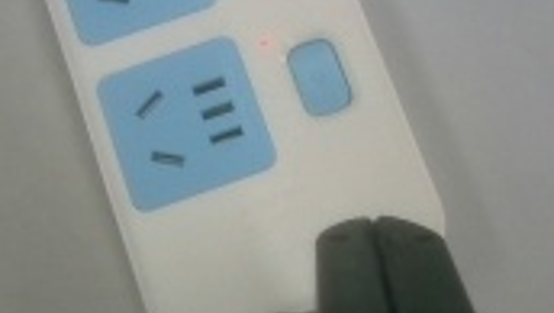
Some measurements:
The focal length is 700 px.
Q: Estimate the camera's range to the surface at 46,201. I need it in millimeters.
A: 188 millimeters.
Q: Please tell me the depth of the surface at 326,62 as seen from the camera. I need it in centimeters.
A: 17 centimeters.
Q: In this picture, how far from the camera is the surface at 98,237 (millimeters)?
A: 186 millimeters.
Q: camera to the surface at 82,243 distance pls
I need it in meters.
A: 0.19 meters.
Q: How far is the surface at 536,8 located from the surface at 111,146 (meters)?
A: 0.12 meters.
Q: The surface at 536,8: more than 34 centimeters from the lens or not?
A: No.
